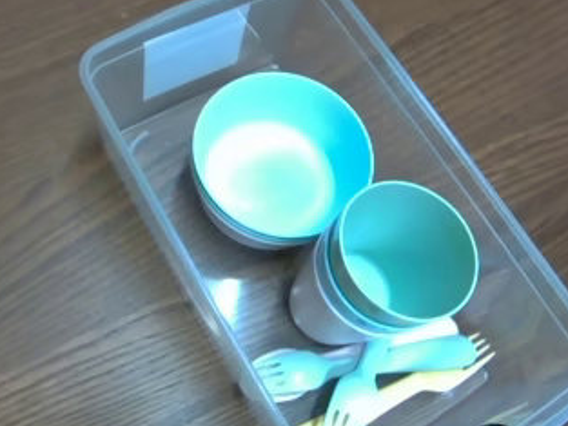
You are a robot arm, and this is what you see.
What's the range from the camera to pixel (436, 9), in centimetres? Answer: 55.8 cm
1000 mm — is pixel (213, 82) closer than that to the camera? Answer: Yep
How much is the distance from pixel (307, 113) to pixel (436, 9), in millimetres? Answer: 202 mm
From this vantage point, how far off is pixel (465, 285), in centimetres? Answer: 32.7 cm
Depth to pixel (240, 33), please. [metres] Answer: 0.425 m
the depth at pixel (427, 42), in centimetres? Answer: 54.1 cm
